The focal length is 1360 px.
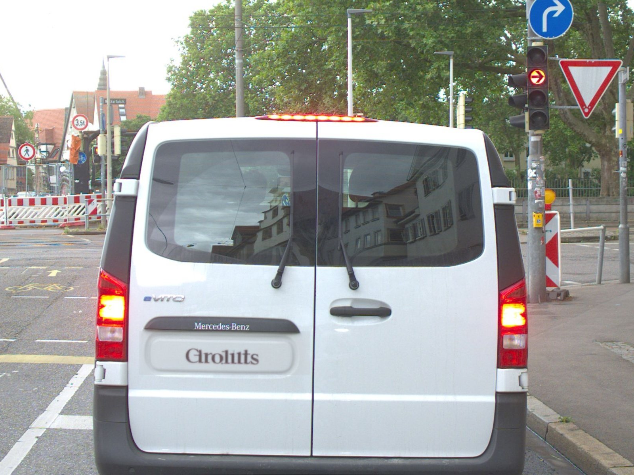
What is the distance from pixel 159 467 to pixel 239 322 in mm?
660

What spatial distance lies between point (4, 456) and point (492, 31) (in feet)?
144

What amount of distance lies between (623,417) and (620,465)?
1651 millimetres

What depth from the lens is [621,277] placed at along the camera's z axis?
23.0 metres

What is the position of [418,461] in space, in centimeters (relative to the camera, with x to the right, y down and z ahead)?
(41, 90, 551)

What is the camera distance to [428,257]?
5465 mm

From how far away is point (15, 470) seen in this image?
7591mm

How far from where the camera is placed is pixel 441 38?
41.1 m

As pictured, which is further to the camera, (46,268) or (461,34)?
(461,34)

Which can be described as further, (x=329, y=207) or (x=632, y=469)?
(x=632, y=469)

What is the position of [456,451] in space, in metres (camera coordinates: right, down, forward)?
(0.57, 0.86, 5.53)

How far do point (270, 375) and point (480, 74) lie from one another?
145 feet

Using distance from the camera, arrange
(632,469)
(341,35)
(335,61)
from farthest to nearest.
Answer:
(335,61) > (341,35) > (632,469)

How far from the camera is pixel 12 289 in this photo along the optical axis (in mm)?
18978

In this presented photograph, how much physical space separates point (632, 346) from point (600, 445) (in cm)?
547

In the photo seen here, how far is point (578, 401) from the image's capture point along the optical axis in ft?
31.8

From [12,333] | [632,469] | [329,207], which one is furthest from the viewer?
[12,333]

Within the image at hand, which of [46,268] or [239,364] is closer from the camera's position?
[239,364]

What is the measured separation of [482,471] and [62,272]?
699 inches

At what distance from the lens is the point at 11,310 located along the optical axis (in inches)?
644

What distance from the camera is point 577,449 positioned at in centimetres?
808

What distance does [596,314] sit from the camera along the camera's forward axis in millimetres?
16258

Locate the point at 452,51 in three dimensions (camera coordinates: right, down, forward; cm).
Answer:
(415, -566, 4162)
